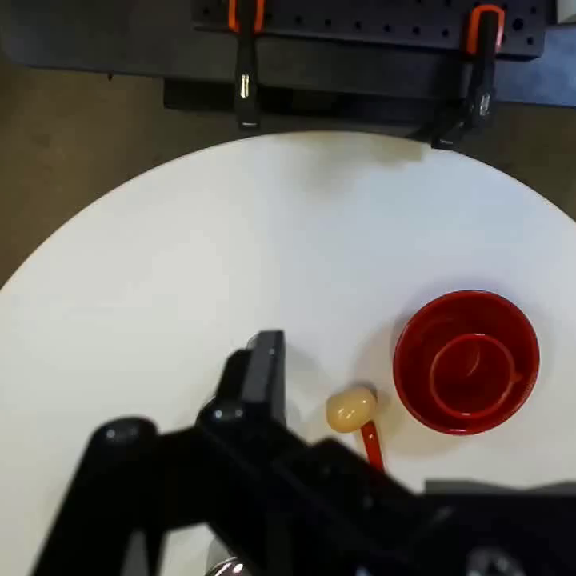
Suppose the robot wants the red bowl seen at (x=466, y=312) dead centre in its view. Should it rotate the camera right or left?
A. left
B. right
B
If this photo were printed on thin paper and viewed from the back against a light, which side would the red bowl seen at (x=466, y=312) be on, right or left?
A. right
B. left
B
